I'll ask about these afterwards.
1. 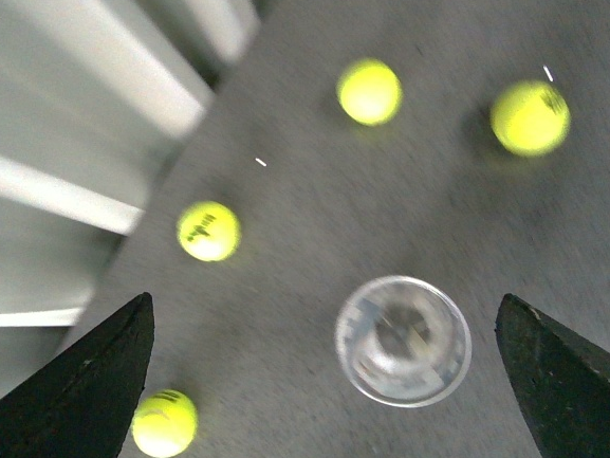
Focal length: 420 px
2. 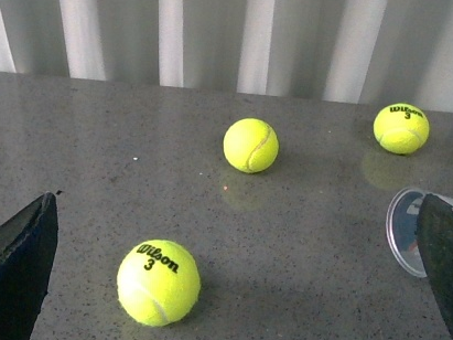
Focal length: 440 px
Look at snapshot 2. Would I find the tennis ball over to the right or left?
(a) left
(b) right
(a)
